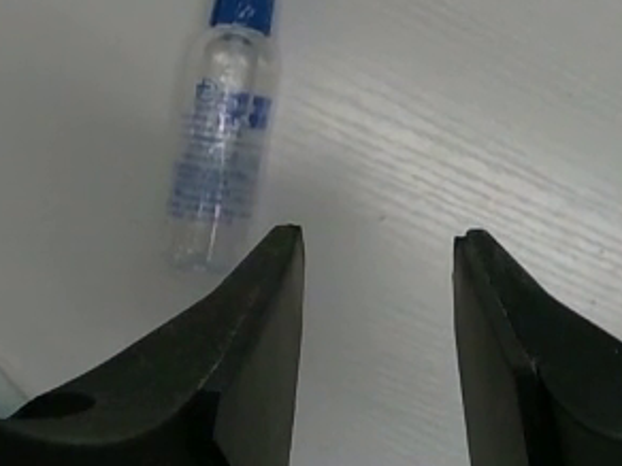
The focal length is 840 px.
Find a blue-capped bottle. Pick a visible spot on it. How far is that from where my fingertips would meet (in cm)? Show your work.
Where the fingertips would meet: pixel (376, 247), depth ≈ 14.9 cm
Blue-capped bottle: pixel (228, 109), depth ≈ 29.9 cm
Forward = object depth − fingertip depth = 29.9 − 14.9 = 15.0 cm
Right of the fingertips ≈ -5.5 cm
Down from the fingertips ≈ -2.7 cm
Distance = √(forward² + right² + down²) = √(15.0² + (-5.5)² + (-2.7)²) = 16.2 cm
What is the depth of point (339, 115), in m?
0.33
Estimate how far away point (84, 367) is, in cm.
31.5
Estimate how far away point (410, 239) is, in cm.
32.7
